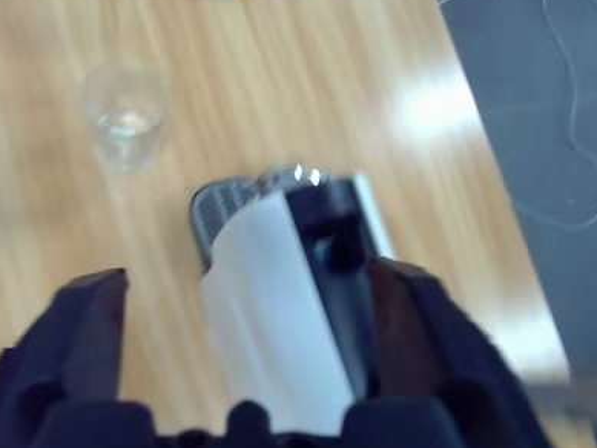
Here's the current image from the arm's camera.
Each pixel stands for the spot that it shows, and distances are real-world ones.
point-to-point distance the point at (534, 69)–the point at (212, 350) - 6 feet.
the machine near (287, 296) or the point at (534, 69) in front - The machine near (287, 296).
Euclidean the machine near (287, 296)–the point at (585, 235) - 6 feet.
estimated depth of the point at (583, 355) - 5 feet.
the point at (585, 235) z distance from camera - 6 feet.
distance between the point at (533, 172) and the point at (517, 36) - 2 feet.
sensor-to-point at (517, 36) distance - 6 feet.
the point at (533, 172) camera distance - 6 feet.
